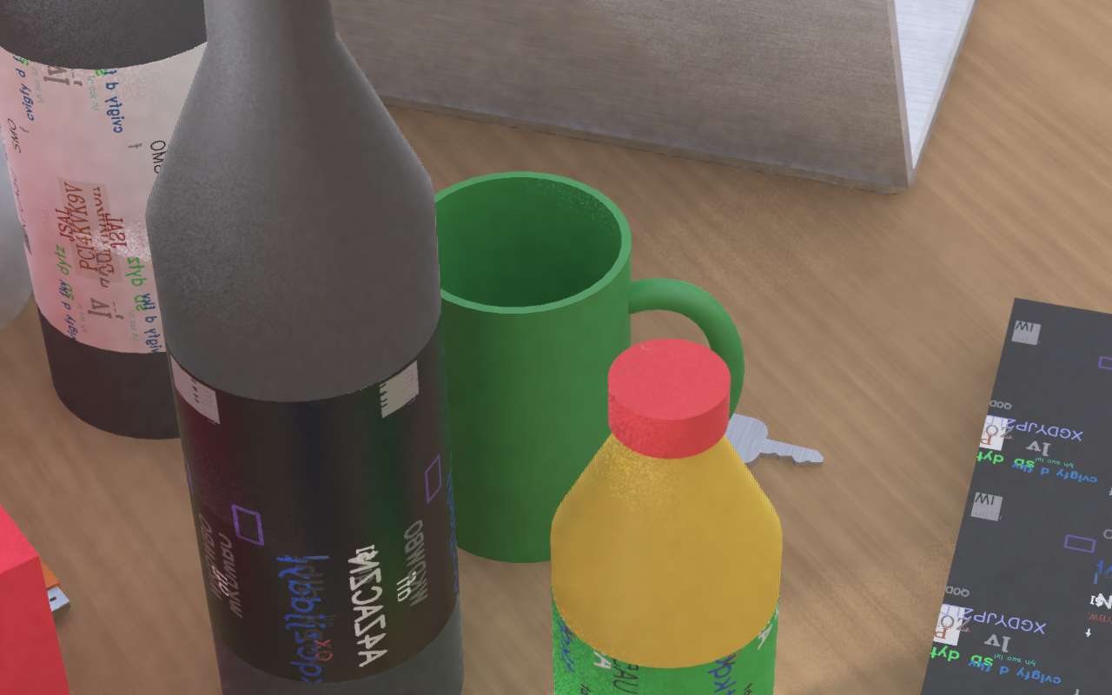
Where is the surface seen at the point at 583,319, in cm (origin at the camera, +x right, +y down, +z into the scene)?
(0.8, -0.9, 72.8)

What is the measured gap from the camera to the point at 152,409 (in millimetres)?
827

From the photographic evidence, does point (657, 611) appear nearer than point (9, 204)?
Yes

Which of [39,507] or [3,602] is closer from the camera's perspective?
[3,602]

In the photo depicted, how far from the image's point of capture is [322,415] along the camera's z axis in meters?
0.630

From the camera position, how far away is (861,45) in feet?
2.662

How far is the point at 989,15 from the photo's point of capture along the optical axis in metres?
1.030

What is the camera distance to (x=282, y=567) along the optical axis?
0.667m

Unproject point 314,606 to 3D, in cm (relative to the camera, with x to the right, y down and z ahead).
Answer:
(-6.8, 7.3, 67.6)

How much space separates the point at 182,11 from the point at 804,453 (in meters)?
0.258

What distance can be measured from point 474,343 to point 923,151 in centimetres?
29.0

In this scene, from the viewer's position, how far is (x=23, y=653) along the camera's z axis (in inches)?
25.32

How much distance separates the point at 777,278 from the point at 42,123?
0.287 meters

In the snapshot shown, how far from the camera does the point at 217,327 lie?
2.015 feet

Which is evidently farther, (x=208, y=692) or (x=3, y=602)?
(x=208, y=692)

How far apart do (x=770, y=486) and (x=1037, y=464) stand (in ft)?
0.295

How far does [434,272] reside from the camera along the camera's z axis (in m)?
0.638
